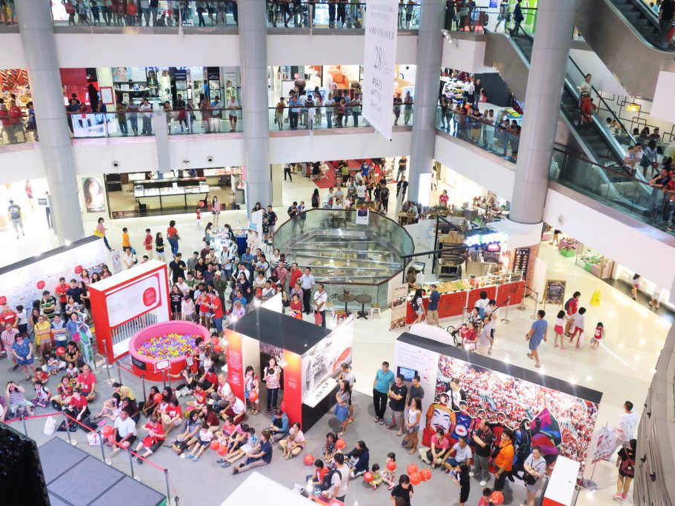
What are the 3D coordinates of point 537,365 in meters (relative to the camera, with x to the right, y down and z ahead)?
(4.46, 2.51, 13.19)

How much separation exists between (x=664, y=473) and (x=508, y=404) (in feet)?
15.0

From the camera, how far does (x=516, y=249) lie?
15.8 m

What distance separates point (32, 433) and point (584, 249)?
15644 mm

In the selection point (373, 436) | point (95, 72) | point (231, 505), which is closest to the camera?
point (231, 505)

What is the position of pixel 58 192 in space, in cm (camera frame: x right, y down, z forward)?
(-836, -182, 1780)

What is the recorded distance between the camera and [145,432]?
36.0ft

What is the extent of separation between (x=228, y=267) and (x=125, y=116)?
20.9ft

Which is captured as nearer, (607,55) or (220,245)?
(607,55)

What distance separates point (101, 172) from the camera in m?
18.5

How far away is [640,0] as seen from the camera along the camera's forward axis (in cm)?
1433

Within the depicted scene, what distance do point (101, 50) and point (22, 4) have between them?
224 cm

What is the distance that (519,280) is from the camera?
15.6m

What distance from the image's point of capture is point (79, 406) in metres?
11.0

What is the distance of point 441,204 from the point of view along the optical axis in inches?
851

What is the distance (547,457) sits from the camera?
9673 mm

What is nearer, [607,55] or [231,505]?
[231,505]

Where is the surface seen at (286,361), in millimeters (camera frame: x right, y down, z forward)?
(-934, 1977, 10830)

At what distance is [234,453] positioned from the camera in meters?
10.3

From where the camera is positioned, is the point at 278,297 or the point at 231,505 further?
the point at 278,297

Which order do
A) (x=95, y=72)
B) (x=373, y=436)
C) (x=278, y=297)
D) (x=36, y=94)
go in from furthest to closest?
(x=95, y=72) > (x=36, y=94) > (x=278, y=297) > (x=373, y=436)

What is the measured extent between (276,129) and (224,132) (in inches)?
67.7

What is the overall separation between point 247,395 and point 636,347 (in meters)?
9.16
